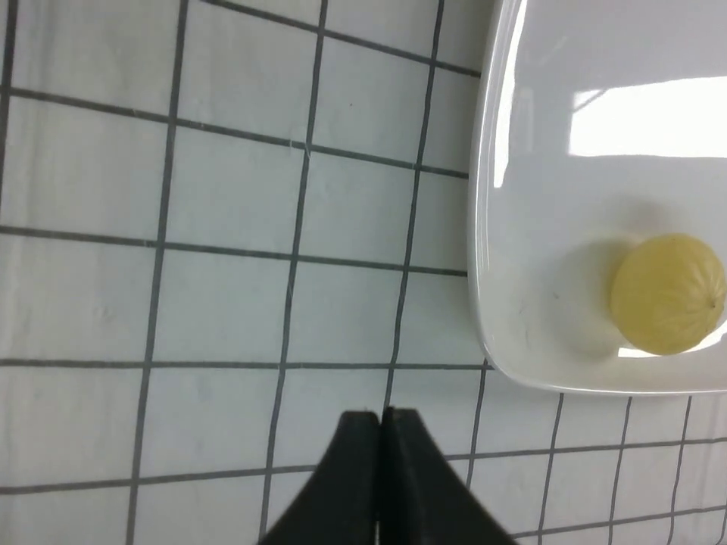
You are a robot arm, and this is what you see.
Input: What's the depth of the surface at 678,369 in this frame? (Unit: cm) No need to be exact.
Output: The camera is 34 cm from the surface at 678,369.
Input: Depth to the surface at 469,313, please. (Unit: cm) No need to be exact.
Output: Depth: 29 cm.
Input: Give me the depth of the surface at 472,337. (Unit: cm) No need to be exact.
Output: It's 29 cm away.
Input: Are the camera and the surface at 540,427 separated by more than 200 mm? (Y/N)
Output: Y
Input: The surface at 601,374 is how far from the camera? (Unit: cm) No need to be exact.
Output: Approximately 31 cm.
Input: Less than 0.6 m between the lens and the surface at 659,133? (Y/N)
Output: Y
